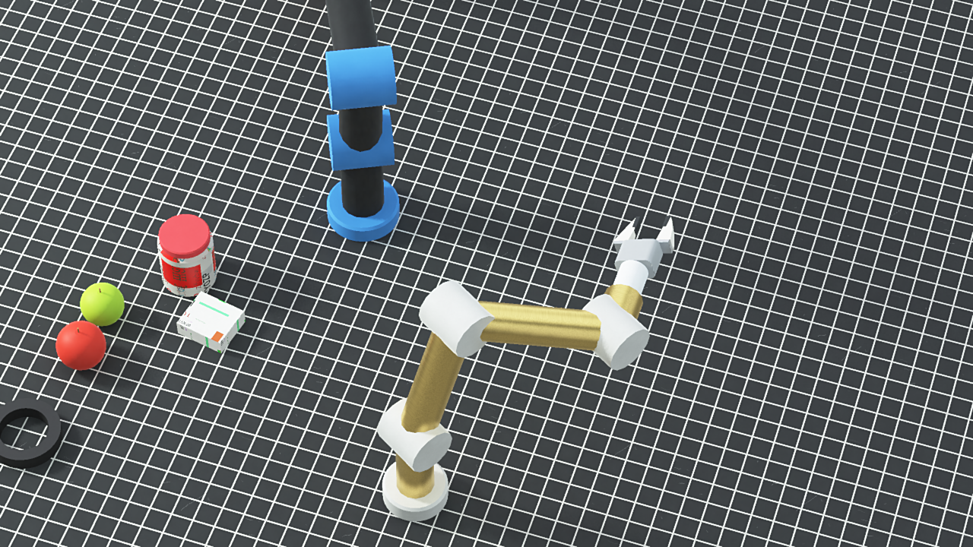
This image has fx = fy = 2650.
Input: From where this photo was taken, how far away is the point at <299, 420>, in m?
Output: approximately 4.06m
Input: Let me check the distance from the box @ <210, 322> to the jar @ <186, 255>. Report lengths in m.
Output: approximately 0.11m
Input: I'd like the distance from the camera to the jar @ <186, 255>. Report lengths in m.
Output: approximately 4.11m
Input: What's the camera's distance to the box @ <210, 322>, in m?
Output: approximately 4.13m
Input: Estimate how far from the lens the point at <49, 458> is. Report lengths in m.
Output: approximately 4.01m
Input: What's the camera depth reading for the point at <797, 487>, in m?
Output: approximately 4.00m
